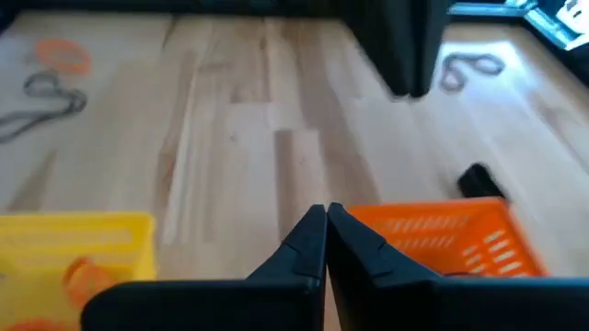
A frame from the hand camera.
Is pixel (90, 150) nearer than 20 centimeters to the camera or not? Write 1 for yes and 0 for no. 0
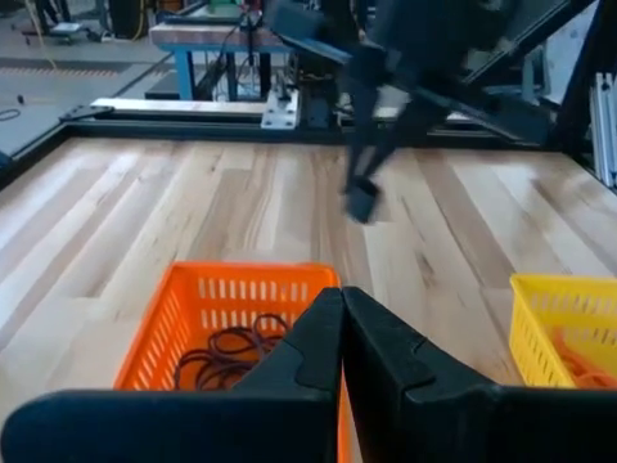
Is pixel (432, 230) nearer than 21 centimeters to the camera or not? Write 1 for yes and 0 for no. 0
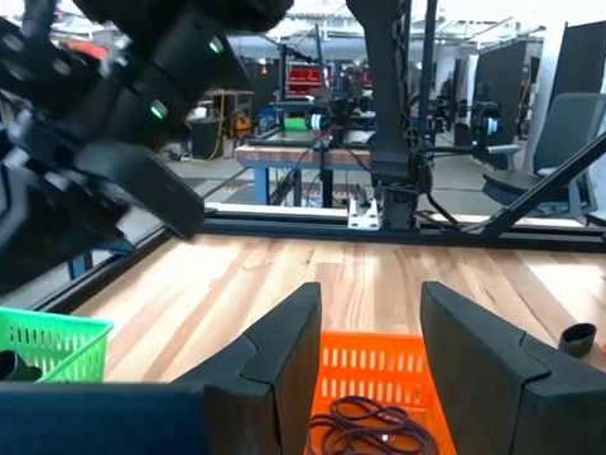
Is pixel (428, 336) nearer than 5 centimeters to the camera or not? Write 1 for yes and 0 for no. 0
